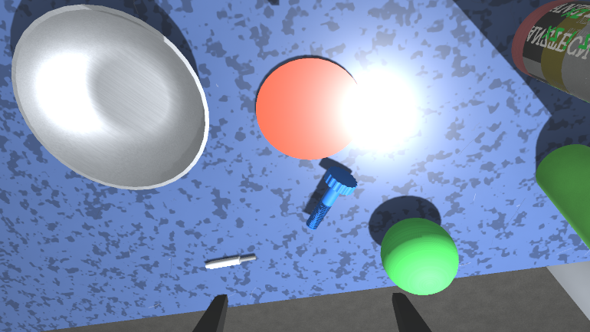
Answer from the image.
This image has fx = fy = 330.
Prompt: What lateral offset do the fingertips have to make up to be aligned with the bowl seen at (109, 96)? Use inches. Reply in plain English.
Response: In the left-right direction, the bowl is displaced from the claw by 6.4 in left.

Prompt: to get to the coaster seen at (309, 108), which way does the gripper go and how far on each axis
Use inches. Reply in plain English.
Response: My fingers reach the coaster once I move 0.1 in right, 0.3 in up and 6.8 in forward.

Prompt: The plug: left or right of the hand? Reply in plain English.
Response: Aligning the TCP with the plug requires a shift to the left.

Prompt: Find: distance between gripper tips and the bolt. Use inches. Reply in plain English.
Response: Distance from the claw tips to the bolt is estimated at 6.3 in.

